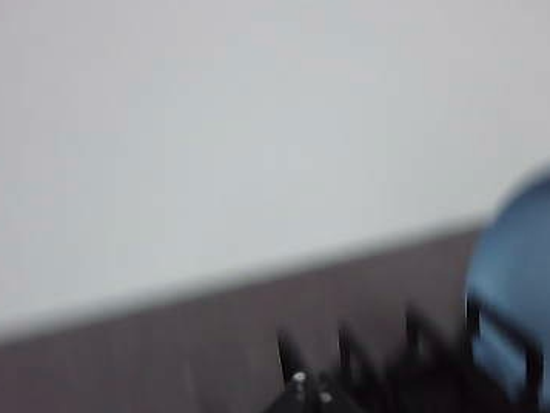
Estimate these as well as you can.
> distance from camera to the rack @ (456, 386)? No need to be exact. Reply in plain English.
The camera is 0.58 m from the rack @ (456, 386).
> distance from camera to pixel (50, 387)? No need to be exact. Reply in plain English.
The camera is 0.70 m from pixel (50, 387).
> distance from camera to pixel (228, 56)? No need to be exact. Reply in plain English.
The camera is 0.80 m from pixel (228, 56).
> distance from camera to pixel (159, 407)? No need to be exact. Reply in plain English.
The camera is 0.64 m from pixel (159, 407).
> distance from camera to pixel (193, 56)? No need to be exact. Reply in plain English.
The camera is 0.79 m from pixel (193, 56).
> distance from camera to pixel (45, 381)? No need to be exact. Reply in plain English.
The camera is 0.71 m from pixel (45, 381).
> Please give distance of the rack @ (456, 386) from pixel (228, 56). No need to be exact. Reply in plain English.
Approximately 0.44 m.
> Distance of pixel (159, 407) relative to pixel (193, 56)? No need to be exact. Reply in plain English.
Straight line: 0.38 m.
